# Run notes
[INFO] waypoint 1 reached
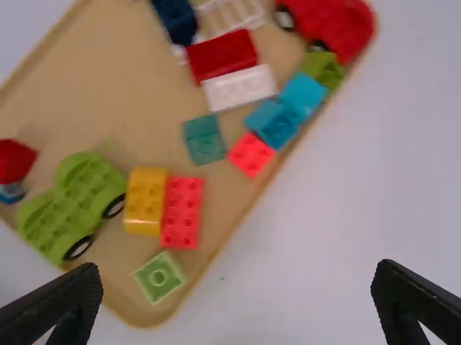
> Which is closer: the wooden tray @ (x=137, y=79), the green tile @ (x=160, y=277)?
The green tile.
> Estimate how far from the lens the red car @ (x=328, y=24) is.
260 mm.
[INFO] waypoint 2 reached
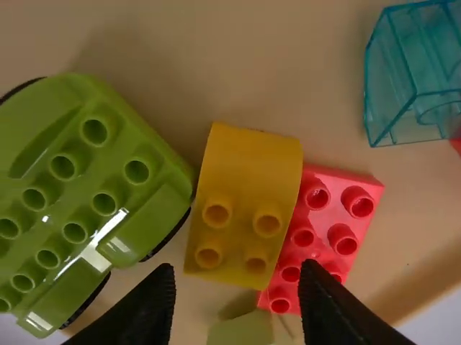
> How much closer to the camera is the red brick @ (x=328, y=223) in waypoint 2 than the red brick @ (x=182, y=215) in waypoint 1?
149 mm.
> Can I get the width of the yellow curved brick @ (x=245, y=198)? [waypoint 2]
32 mm.
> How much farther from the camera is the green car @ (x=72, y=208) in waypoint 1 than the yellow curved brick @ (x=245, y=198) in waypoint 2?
150 mm.
